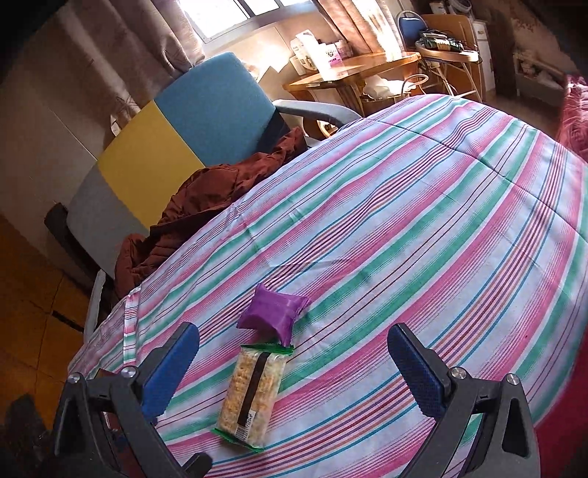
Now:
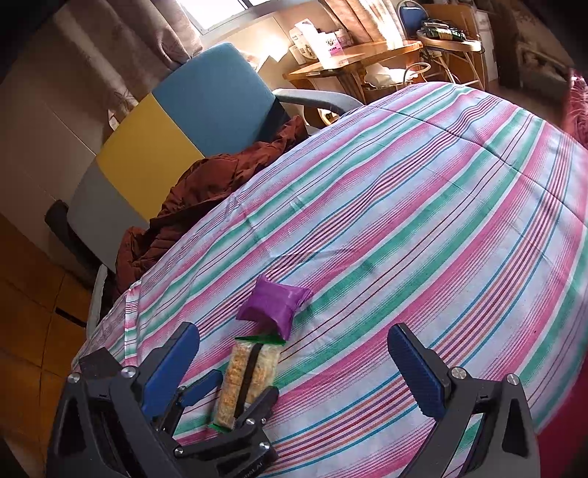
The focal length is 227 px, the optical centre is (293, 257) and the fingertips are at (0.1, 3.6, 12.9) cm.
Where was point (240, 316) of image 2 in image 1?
[241, 324]
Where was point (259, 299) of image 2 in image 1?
[258, 308]
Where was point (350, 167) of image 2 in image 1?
[348, 179]
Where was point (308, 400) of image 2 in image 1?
[305, 404]
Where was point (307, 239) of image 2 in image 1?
[305, 250]
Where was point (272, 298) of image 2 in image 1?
[271, 306]
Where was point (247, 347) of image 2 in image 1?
[254, 355]
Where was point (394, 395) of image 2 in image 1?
[389, 398]
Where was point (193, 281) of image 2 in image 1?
[193, 289]
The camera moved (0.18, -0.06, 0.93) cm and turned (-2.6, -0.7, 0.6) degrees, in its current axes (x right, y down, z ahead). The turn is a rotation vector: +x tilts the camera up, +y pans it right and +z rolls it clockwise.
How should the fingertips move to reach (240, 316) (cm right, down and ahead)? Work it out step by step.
Match in image 1: (241, 324)
Lens distortion: small
With the camera's turn undone = (241, 324) rotated by (2.6, 0.7, -0.6) degrees = (245, 313)
Disparity in x = 245 − 240 = 5 px, too small to triangulate
Depth by eye ≈ 21.6 cm
Right of the camera ≈ -5.2 cm
Down from the camera ≈ 5.9 cm
From the fingertips = (right, down, depth) − fingertips = (-5.2, 5.9, 21.6) − (0.1, 3.6, 12.9) = (-5.3, 2.3, 8.7) cm
Between the fingers? no
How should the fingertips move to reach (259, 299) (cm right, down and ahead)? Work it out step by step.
Match in image 1: (258, 308)
Lens distortion: small
With the camera's turn undone = (258, 308) rotated by (2.6, 0.7, -0.6) degrees = (262, 298)
Disparity in x = 262 − 259 = 3 px, too small to triangulate
Depth by eye ≈ 21.0 cm
Right of the camera = (x − centre x) × depth ÷ focal length = (259 − 293) × 21.0 ÷ 227 = -3.1 cm
Down from the camera = (y − centre y) × depth ÷ focal length = (299 − 257) × 21.0 ÷ 227 = 3.9 cm
From the fingertips = (right, down, depth) − fingertips = (-3.1, 3.9, 21.0) − (0.1, 3.6, 12.9) = (-3.2, 0.3, 8.1) cm
Between the fingers? no
